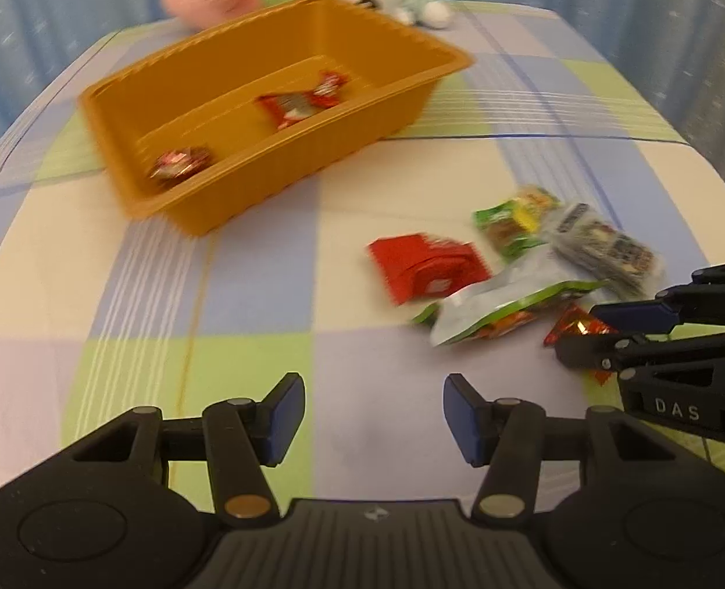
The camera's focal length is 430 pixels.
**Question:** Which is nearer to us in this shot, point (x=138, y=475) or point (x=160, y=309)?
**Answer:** Point (x=138, y=475)

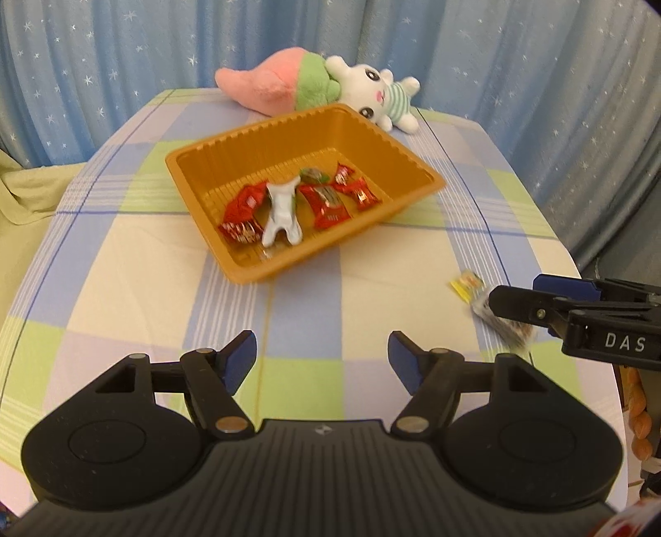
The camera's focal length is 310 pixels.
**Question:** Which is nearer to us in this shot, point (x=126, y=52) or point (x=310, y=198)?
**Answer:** Point (x=310, y=198)

